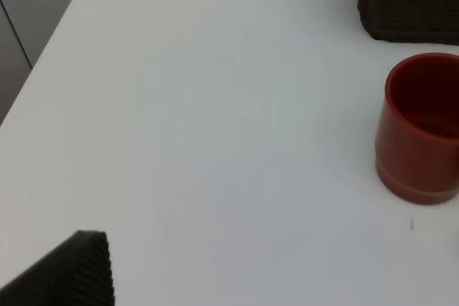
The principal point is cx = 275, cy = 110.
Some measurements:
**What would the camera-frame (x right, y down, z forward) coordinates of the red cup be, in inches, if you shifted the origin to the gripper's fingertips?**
(5.0, -1.1, 11.9)

